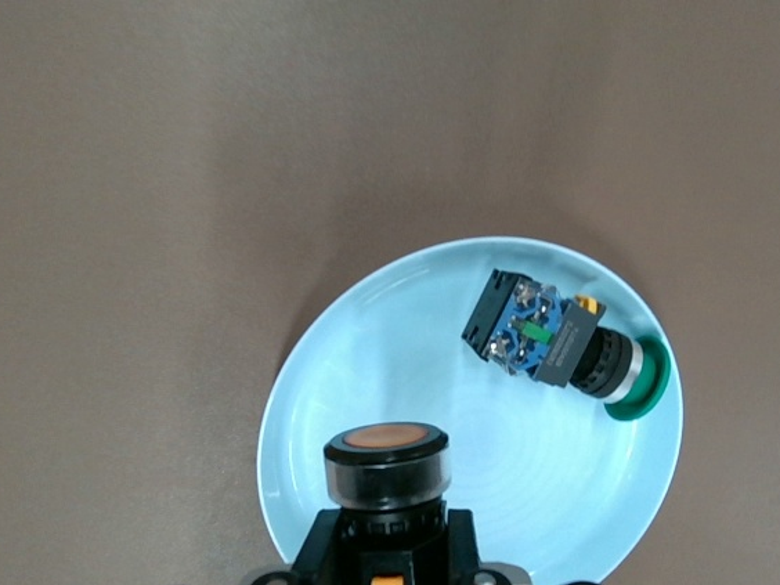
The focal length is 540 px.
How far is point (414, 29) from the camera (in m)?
0.194
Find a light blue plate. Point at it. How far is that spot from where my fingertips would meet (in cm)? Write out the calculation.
Where the fingertips would meet: pixel (395, 540), depth ≈ 16.4 cm
Light blue plate: pixel (564, 484), depth ≈ 25.8 cm
Ahead = object depth - fingertip depth = 25.8 - 16.4 = 9.4 cm
Right of the fingertips ≈ 7.6 cm
Down from the fingertips ≈ 0.9 cm
Straight-line distance = √(ahead² + right² + down²) = √(9.4² + 7.6² + 0.9²) = 12.1 cm
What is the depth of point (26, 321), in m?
0.193
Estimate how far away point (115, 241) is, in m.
0.193
